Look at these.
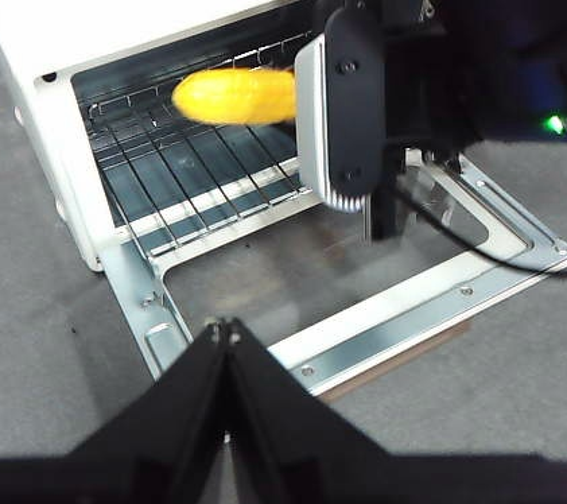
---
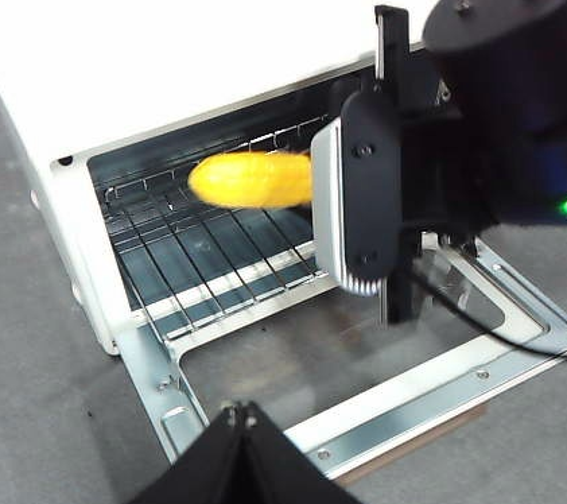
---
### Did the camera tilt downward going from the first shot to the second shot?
No.

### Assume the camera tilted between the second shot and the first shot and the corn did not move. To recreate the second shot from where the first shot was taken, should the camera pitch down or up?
Up.

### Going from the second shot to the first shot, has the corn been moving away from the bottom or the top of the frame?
The bottom.

